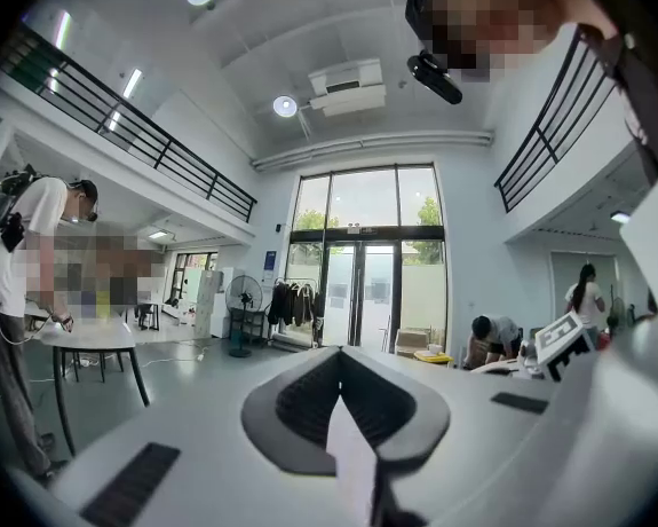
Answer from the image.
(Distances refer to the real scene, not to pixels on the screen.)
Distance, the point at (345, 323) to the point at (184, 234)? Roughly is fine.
5.5 m

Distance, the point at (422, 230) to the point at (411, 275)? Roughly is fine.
0.9 m

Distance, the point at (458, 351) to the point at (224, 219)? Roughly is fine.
5.3 m

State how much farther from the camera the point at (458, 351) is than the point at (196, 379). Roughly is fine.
0.7 m

